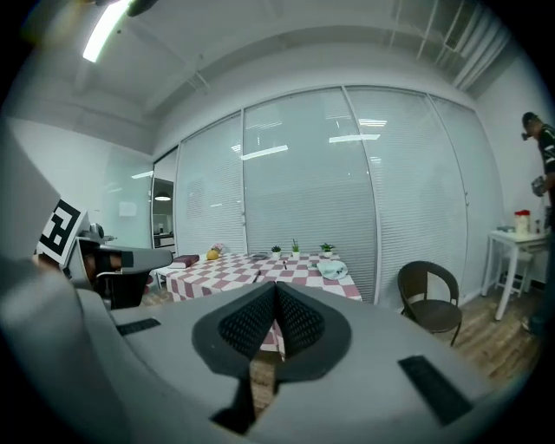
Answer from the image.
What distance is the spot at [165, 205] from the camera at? about 1937 mm
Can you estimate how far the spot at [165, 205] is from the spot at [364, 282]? about 3024 mm
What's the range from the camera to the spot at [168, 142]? about 1561 mm
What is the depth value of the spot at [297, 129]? about 1010 mm
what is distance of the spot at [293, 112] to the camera about 1020 mm
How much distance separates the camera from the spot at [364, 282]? about 860 mm
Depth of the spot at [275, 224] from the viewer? about 1074 mm
